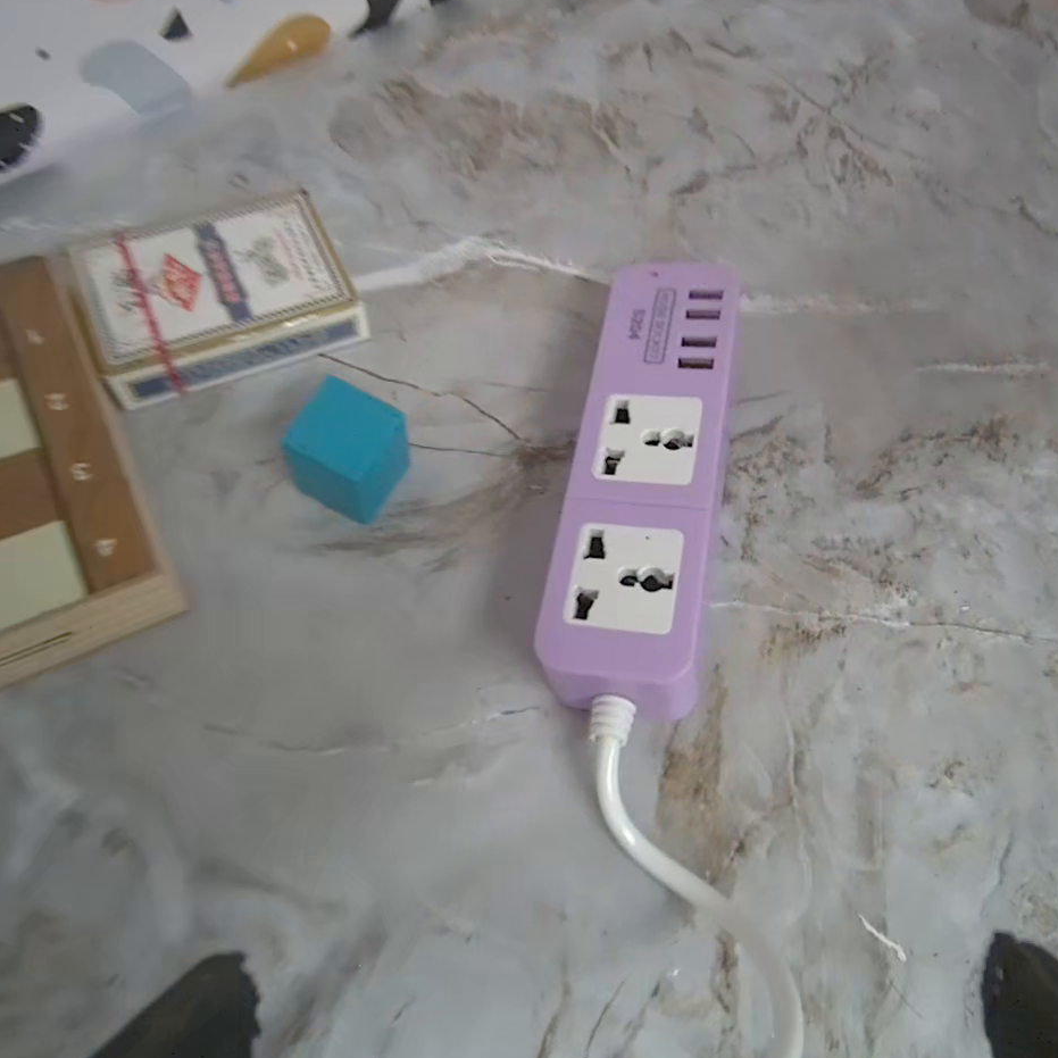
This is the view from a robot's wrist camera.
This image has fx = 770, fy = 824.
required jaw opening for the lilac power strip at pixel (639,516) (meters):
0.050
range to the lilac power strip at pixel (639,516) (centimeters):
24.7
